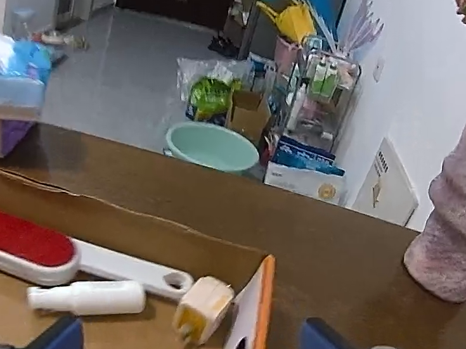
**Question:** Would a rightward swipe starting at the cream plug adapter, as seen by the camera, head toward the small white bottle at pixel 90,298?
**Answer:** no

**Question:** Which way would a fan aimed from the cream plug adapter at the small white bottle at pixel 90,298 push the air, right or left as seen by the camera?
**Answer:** left

